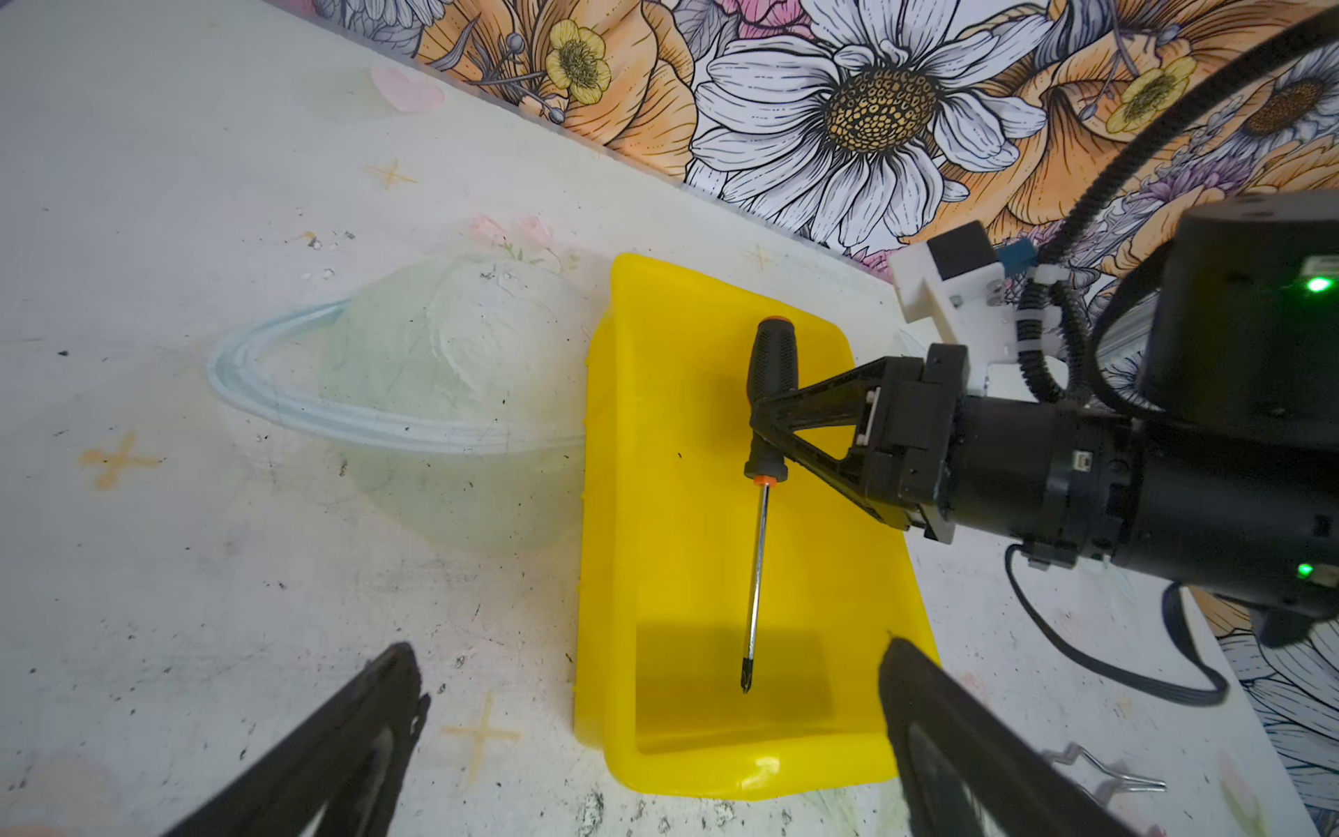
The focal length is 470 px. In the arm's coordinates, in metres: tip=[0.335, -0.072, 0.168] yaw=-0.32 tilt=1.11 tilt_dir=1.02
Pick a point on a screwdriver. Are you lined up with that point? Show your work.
Screwdriver: at (774, 367)
Going straight down, the gripper lands at: (504, 714)
Error right in the image: about 0.105 m
Error up in the image: about 0.151 m
Image right, in the arm's axes = (cos(yaw), sin(yaw)) = (cos(-0.32), sin(-0.32)) = (0.949, -0.315)
Image up, in the arm's axes = (-sin(yaw), cos(yaw)) = (0.315, 0.949)
Move = error right * image right + error up * image up = 0.105 * (0.949, -0.315) + 0.151 * (0.315, 0.949) = (0.147, 0.110) m
Goal = tip + move = (0.335, -0.072) + (0.147, 0.110) = (0.482, 0.038) m
Length of the move = sqrt(0.147^2 + 0.110^2) = 0.184 m
Lined up (within 0.02 m)? 0.184 >= 0.02, so no
